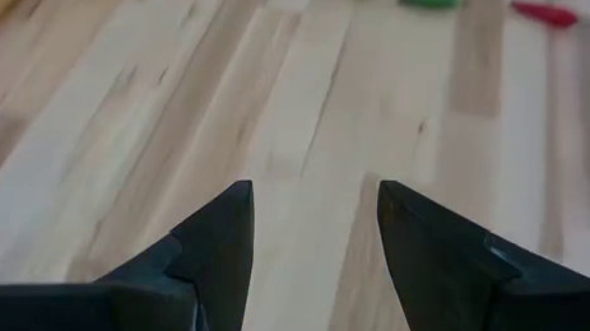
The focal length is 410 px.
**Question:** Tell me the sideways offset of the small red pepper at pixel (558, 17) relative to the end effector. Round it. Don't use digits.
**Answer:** Right: twenty-three centimetres.

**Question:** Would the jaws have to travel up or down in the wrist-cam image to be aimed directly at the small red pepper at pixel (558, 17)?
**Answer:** Up.

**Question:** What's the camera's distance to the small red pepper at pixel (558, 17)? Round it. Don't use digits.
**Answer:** Thirty-six centimetres.

